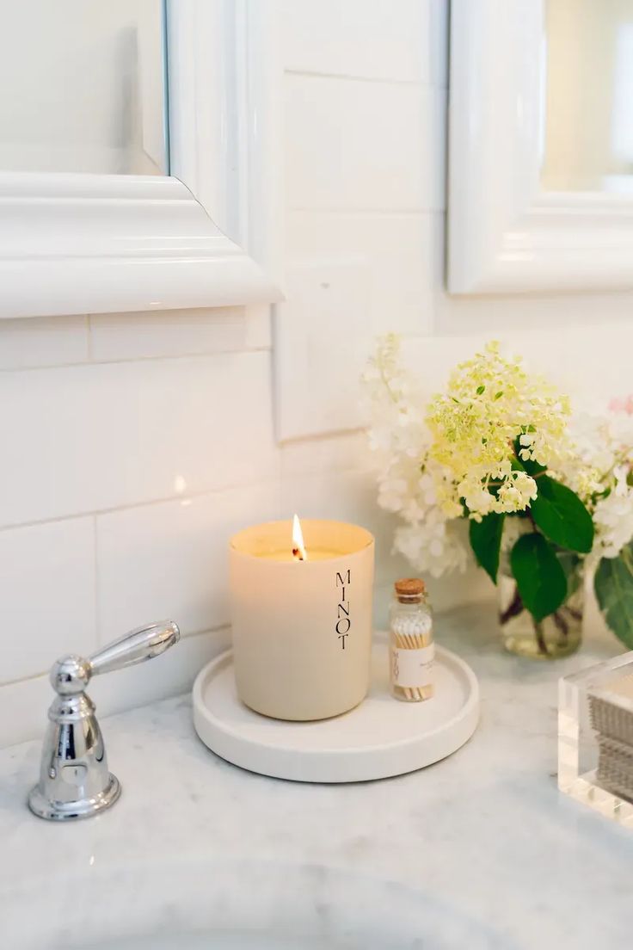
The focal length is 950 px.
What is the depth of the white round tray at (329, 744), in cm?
62.7
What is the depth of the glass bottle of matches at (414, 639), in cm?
67.8
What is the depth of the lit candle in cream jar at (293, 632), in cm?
63.5
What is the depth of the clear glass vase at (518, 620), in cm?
80.6
